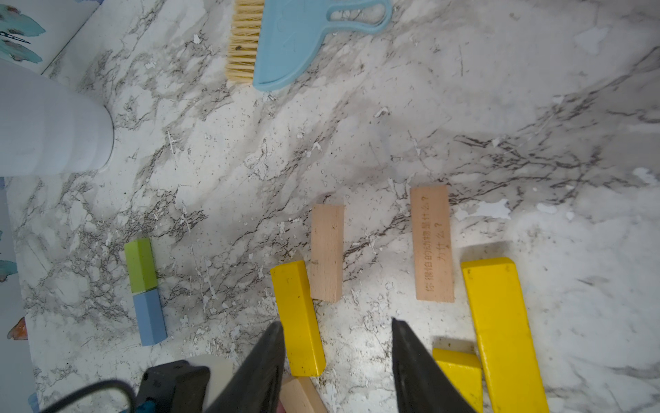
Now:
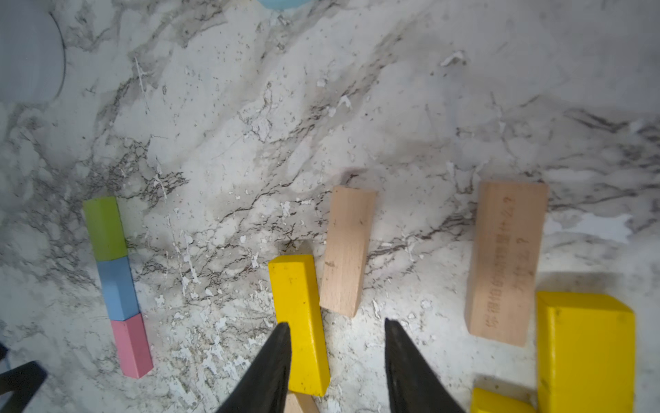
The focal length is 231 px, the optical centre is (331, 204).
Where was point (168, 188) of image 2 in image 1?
[192, 224]
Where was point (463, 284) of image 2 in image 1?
[412, 265]
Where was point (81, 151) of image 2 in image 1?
[122, 204]
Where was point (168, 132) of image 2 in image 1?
[191, 181]
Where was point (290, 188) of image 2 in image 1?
[284, 211]
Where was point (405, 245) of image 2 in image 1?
[369, 242]
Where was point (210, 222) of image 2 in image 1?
[224, 246]
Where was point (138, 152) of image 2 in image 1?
[168, 199]
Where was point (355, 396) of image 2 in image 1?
[347, 376]
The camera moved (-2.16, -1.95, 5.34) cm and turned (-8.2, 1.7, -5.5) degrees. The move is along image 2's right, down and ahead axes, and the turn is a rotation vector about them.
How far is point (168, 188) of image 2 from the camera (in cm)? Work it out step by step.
Match in image 1: (192, 224)
Lens distortion: small
Without the rotation = (192, 224) rotated by (8.2, -1.7, 5.5) degrees = (182, 177)
Parallax in x = 182 − 168 = 14 px
Pixels from centre = 182 − 331 = -149 px
Depth = (focal length × move right − pixels from centre × move ahead) ÷ parallax = (231 × (-2.16) − (-149) × 5.34) ÷ 14 = (-498.96 − (-795.66)) ÷ 14 = 296.7 ÷ 14 = 21.2 cm
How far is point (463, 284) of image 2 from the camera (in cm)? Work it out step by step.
Match in image 1: (412, 265)
Lens distortion: small
Without the rotation = (412, 265) rotated by (8.2, -1.7, 5.5) degrees = (398, 237)
Parallax in x = 398 − 463 = -65 px
Pixels from centre = 398 − 331 = 67 px
Depth = (focal length × move right − pixels from centre × move ahead) ÷ parallax = (231 × (-2.16) − 67 × 5.34) ÷ (-65) = (-498.96 − 357.78) ÷ (-65) = -856.74 ÷ (-65) = 13.2 cm
